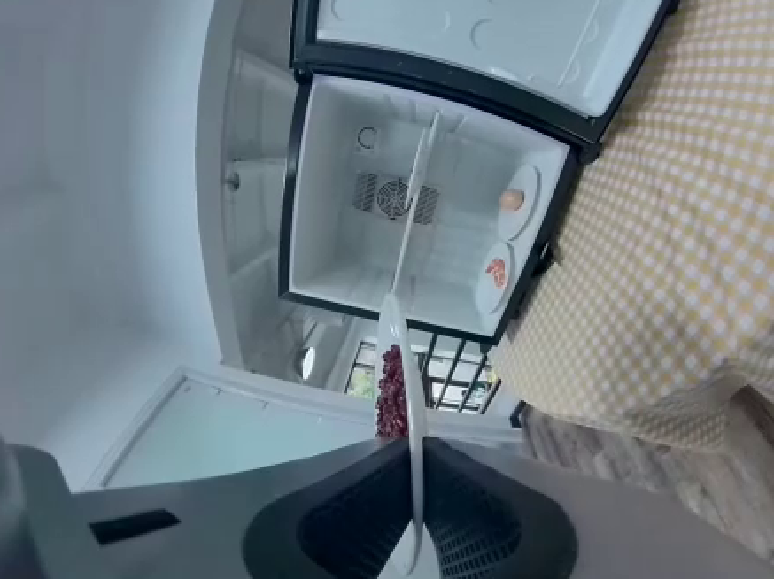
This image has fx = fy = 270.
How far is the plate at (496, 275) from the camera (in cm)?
54.8
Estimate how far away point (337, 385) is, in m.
4.123
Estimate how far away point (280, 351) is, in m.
4.076
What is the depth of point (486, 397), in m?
1.932
